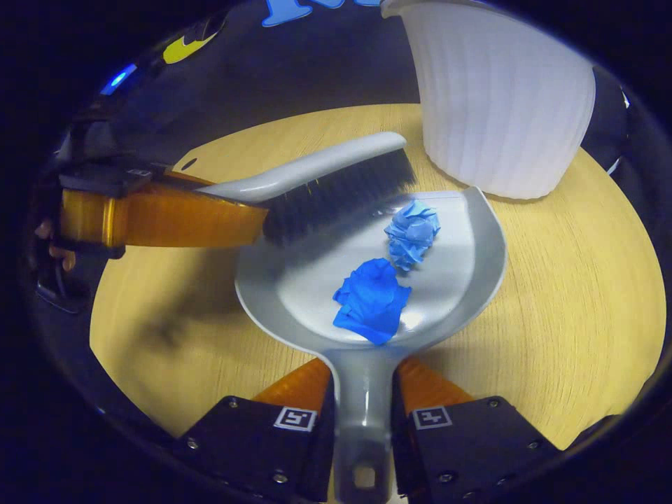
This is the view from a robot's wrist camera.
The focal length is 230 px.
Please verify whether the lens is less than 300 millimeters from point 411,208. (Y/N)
Y
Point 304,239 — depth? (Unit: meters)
0.188
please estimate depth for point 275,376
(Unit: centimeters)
14.1
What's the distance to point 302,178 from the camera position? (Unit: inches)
4.9
